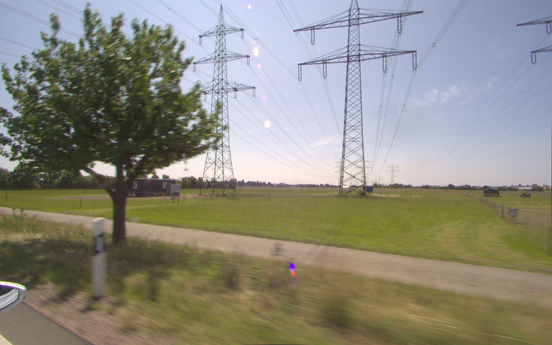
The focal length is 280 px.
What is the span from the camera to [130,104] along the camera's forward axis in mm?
6849

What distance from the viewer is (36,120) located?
5.91 meters

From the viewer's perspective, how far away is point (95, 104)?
667 cm

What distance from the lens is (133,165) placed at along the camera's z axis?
1056 cm

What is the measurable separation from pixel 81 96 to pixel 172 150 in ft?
8.35

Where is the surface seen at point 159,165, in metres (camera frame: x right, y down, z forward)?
(-3.82, -0.38, 9.23)

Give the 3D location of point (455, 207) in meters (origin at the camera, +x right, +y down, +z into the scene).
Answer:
(18.48, 2.94, 29.07)

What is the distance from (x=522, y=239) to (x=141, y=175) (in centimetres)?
1588

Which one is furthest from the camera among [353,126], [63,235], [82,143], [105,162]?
[353,126]

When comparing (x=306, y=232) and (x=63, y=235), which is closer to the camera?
(x=63, y=235)

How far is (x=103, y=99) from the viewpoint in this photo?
6592mm

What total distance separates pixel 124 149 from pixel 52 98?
211cm

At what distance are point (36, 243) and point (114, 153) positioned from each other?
10.4ft

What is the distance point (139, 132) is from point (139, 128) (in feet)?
0.36

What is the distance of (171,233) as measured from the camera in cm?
1351

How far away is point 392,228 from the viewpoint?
15.3 m

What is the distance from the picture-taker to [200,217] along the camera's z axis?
19439 mm

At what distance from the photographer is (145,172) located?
952 cm

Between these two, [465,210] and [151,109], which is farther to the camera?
[465,210]

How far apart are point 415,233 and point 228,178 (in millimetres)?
55712

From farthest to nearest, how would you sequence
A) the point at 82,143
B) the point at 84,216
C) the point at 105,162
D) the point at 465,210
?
the point at 465,210
the point at 84,216
the point at 105,162
the point at 82,143

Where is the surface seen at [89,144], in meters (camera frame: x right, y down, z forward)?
(-4.87, -0.84, 7.35)
